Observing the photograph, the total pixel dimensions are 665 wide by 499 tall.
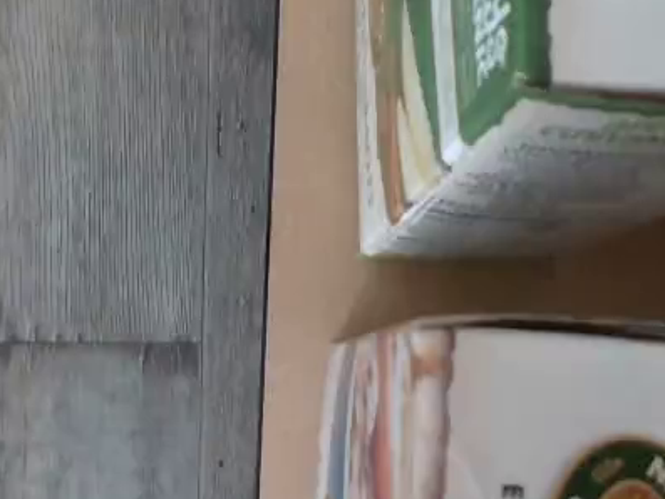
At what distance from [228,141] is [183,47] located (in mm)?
43

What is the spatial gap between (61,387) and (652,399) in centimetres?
31.1

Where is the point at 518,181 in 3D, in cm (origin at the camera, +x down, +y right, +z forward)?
(-1.2, 3.3, 17.8)

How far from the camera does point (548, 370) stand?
0.121m

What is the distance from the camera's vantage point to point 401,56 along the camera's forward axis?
0.696 ft

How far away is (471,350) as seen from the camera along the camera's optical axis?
12.1 cm

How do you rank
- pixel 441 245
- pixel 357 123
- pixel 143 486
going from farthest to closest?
pixel 143 486 → pixel 357 123 → pixel 441 245

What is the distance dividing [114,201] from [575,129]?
29.1 cm

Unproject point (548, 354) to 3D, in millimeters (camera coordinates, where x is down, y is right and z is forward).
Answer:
(13, 26, 121)

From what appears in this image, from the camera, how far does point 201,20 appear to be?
1.364 ft

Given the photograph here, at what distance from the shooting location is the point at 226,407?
396 millimetres

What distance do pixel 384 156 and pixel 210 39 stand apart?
0.190m

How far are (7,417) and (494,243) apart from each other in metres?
0.215

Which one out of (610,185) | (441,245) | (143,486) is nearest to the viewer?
(610,185)

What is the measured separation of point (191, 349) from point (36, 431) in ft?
0.216

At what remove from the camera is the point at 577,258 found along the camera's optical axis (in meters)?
0.327

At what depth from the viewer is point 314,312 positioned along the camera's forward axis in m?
0.323

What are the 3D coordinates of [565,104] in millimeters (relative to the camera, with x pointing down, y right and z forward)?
(-18, 30, 128)

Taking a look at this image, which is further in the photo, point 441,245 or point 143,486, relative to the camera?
point 143,486

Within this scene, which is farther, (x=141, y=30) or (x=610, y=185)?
(x=141, y=30)

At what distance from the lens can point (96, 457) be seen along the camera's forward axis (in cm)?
39.1

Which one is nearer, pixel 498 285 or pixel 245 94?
pixel 498 285

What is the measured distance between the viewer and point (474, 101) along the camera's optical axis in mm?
147
